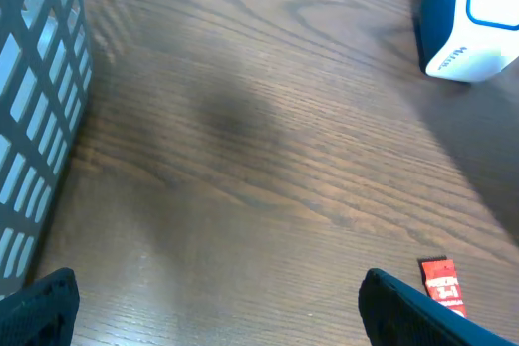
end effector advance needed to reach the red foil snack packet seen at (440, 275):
16.0 centimetres
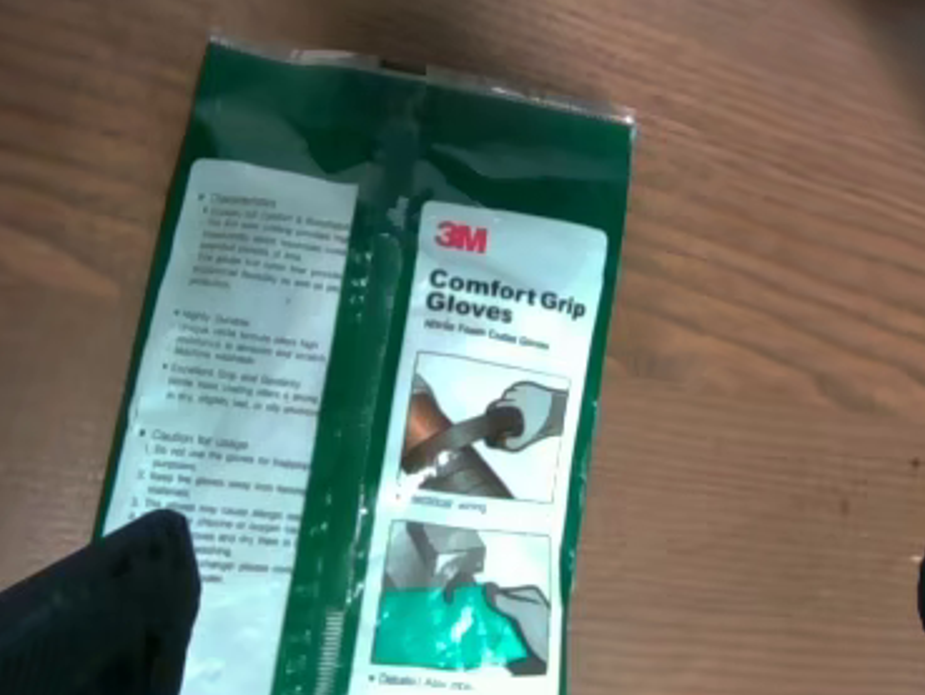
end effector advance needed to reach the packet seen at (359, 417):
11.8 centimetres
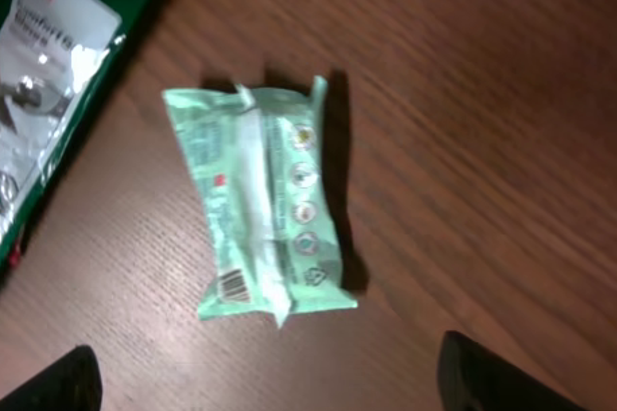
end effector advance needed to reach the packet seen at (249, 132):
13.2 centimetres
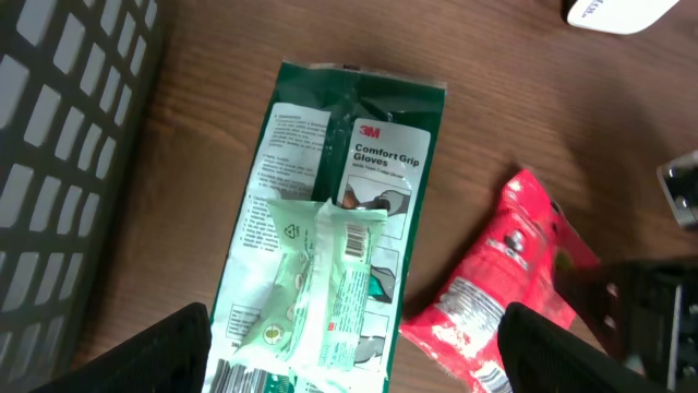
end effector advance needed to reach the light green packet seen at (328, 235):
12.5 centimetres
